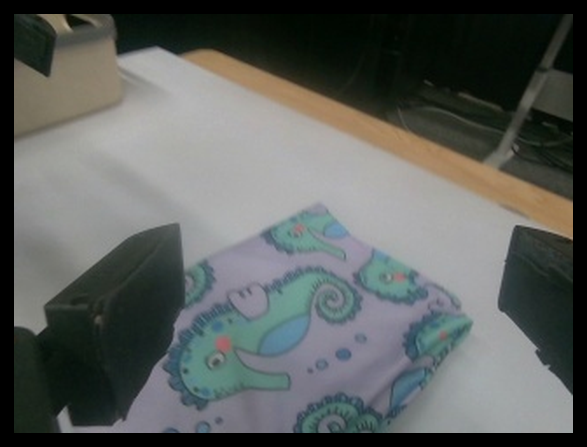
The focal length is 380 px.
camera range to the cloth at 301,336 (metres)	0.211
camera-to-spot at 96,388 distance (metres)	0.063
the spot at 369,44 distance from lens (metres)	1.423
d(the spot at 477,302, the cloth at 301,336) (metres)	0.138
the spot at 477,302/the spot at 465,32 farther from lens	spot at 465,32
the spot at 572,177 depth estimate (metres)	1.553
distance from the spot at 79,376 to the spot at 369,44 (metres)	1.565
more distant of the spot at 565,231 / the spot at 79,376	spot at 565,231
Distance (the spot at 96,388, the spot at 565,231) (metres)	0.421
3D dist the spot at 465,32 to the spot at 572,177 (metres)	0.859
